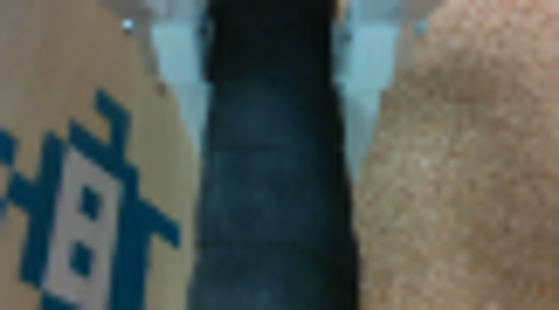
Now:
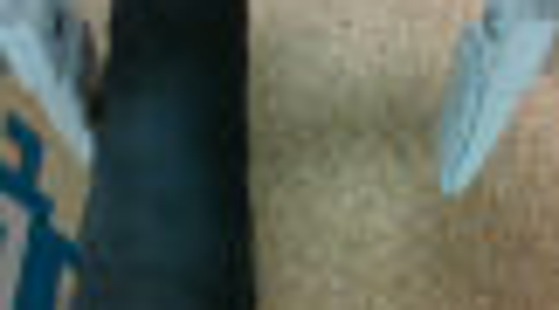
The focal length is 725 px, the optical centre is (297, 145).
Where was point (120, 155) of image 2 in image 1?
moved
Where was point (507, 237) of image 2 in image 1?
out of view
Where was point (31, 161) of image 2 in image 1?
moved
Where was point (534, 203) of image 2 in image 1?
out of view
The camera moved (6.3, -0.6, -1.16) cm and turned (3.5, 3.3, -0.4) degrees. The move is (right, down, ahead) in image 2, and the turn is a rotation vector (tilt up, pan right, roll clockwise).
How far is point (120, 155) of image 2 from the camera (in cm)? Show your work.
Match in image 1: it moved, so can't triangulate
Depth by eye ≈ 12.3 cm
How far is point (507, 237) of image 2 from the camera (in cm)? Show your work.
Match in image 1: out of view, so can't triangulate
Depth by eye ≈ 25.9 cm
